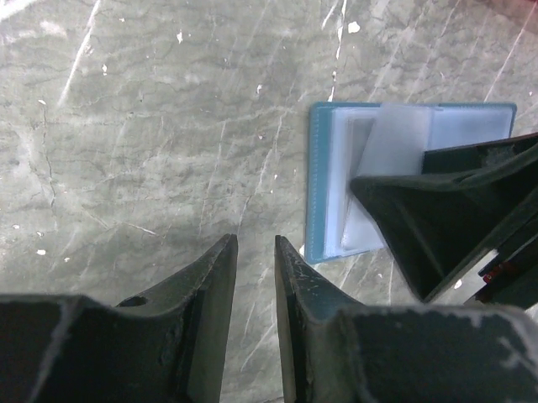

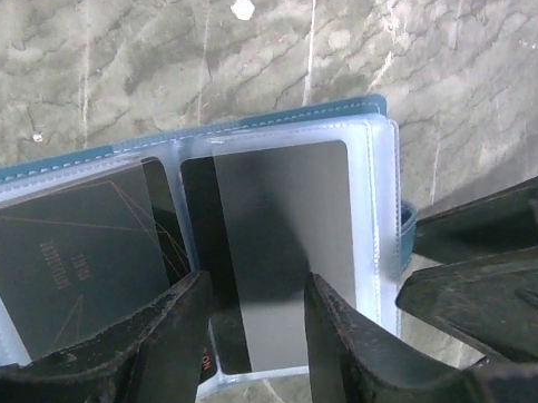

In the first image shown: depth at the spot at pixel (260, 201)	19.6 cm
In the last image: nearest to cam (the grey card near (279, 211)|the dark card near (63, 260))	The dark card
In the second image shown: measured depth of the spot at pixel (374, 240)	15.1 cm
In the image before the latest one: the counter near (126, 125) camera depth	15.6 cm
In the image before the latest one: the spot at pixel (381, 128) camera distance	21.6 cm
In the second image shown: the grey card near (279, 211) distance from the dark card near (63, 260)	6.7 cm
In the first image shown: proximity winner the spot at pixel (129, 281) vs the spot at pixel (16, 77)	The spot at pixel (16, 77)
